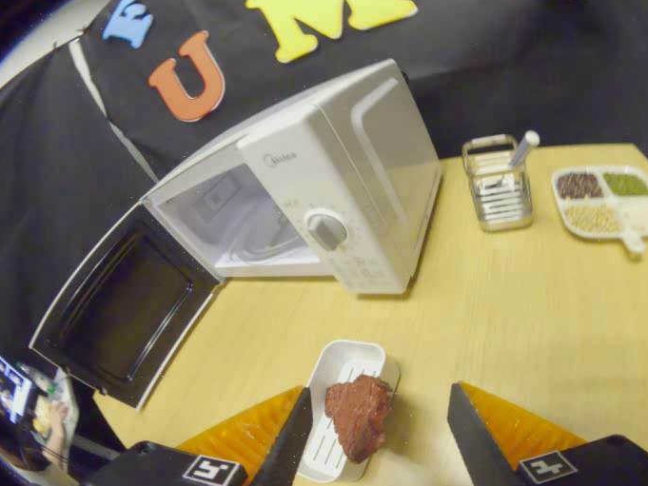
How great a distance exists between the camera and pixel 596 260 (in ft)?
0.757

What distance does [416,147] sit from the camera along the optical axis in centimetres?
40.5

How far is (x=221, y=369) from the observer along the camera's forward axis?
0.405m

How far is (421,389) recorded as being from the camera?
24.3 centimetres

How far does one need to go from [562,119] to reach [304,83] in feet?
1.897

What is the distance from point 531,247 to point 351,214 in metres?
0.222

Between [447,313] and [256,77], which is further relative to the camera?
[256,77]

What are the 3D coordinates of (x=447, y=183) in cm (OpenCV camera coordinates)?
(21.2, -12.4, 49.3)

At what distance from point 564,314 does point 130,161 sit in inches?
49.52

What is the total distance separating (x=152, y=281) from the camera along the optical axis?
501 mm

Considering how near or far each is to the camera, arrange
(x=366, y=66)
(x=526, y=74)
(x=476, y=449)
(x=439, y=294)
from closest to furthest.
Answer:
1. (x=476, y=449)
2. (x=439, y=294)
3. (x=526, y=74)
4. (x=366, y=66)

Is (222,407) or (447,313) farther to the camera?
(222,407)

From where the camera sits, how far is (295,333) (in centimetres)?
38.9

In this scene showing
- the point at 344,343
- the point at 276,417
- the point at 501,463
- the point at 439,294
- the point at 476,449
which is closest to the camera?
the point at 501,463

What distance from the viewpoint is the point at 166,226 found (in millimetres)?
512

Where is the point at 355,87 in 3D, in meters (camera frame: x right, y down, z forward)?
(0.026, -0.187, 0.282)

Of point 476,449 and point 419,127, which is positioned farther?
point 419,127

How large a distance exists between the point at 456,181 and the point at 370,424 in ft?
1.513

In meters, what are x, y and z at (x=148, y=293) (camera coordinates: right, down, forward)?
(-0.331, 0.096, 0.493)

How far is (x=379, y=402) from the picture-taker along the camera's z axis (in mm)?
171

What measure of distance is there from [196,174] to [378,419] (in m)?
0.360

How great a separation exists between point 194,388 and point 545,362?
0.479 m

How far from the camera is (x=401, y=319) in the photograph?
0.322 m
